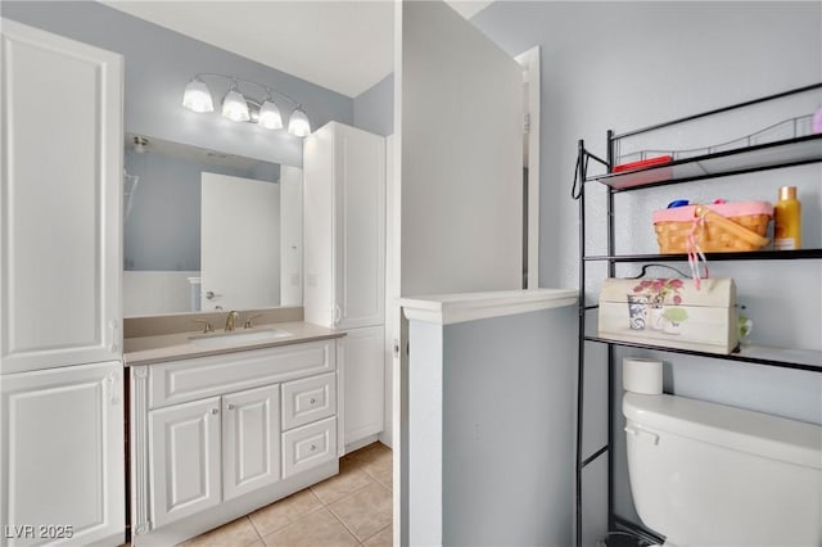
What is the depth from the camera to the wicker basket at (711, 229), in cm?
87.6
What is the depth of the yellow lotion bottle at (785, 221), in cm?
83.1
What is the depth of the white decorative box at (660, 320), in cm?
92.0
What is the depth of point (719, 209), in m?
0.875
